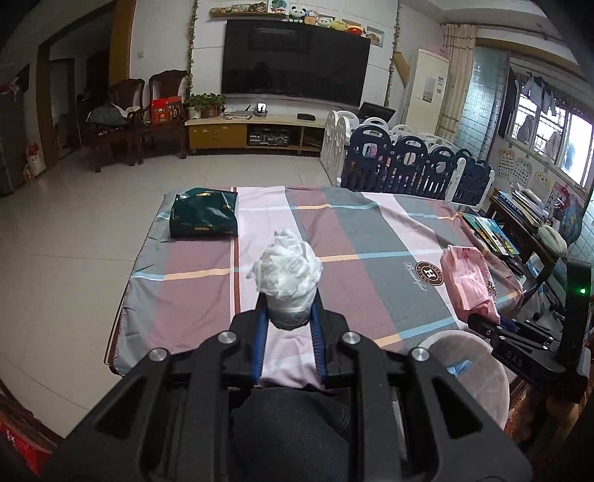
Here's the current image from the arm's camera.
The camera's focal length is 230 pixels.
The z-distance from the camera to point column 249, row 48 is 1.85m.
distance from point column 228, row 108 to point column 377, row 153 is roughly 1.77m
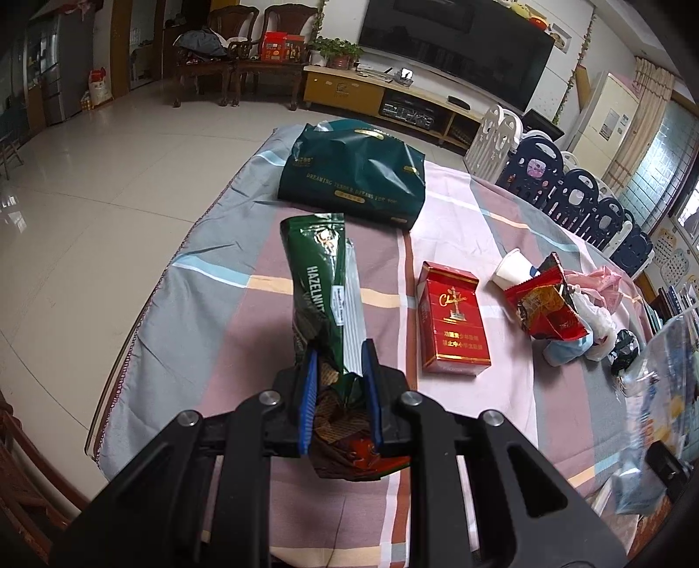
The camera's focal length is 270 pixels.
The z-distance from the camera to point column 401, row 61 is 1.74m.
distance from point column 208, row 275 to point column 401, row 61 is roughly 2.56m
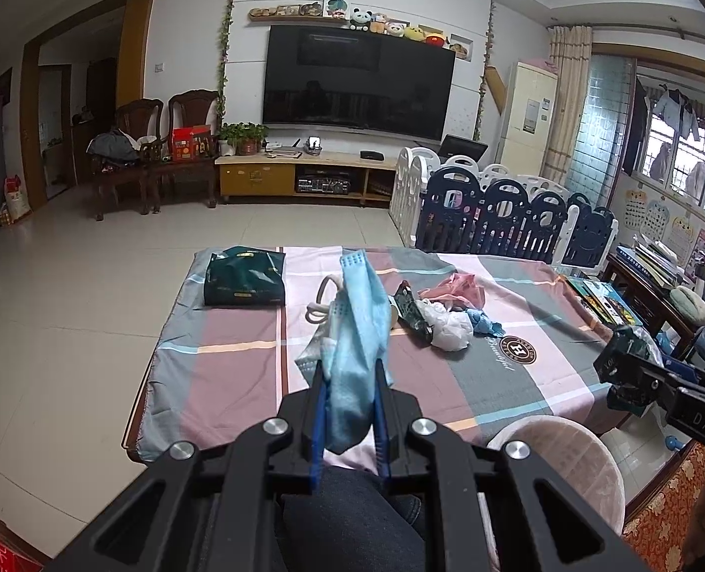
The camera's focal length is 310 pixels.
The z-distance from the camera to point column 437, row 514 is 0.05m.
distance from point column 421, row 178 to point column 319, row 540 is roughly 1.75m
